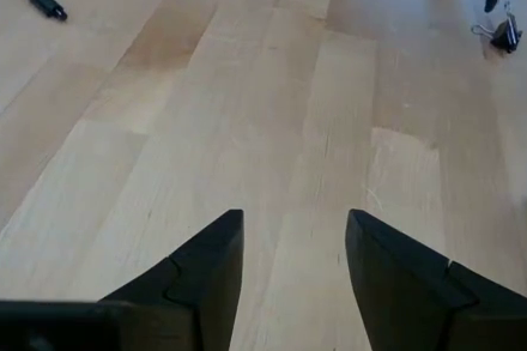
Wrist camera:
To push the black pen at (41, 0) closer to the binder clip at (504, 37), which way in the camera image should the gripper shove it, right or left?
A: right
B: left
A
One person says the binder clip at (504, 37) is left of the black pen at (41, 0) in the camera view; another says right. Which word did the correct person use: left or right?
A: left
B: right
B
